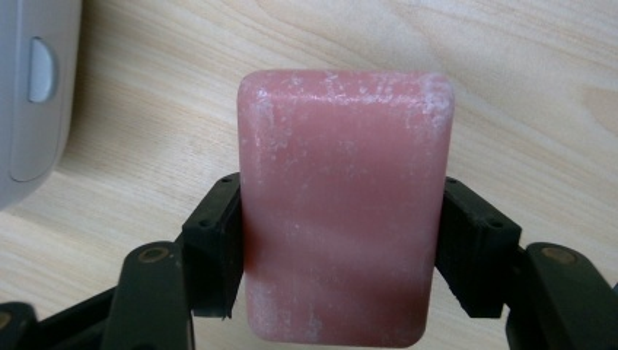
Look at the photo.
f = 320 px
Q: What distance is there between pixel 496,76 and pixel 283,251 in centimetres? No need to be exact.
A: 11 cm
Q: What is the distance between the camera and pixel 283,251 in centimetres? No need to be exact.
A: 8 cm
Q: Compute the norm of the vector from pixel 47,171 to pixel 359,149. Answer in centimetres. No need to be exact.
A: 12 cm
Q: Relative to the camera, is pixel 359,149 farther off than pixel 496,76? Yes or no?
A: no
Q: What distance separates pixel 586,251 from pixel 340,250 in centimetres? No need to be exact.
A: 13 cm
